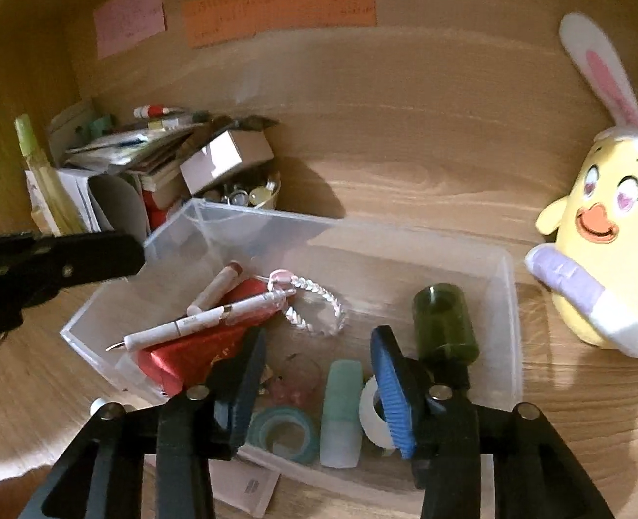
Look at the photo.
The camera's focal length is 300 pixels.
**camera to pixel (552, 192) distance pls
I need it in inches. Round it.**
10 inches.

**I need the actual distance from pixel (80, 412) to pixel (447, 397), not the on-screen one. I need it in inches. Round it.**
11 inches.

**Work out how far pixel (291, 52) is from pixel (264, 516). I need it in inches. Round it.**
15 inches.

**Pixel (291, 52) or pixel (264, 516): which one is farther away from the camera?**
Pixel (291, 52).

**I'd like the distance from the camera to pixel (249, 504). I need it in inches. Round it.**
5 inches.

**Nearer to camera: pixel (80, 412), or pixel (495, 422)?**
Pixel (495, 422).

**Can you tell how far pixel (447, 397) is from the camera, in inches? Round it.**
3 inches.

**Not the pixel distance, the real one: how far is pixel (249, 504) from pixel (495, 422), in inches? Round it.**
6 inches.

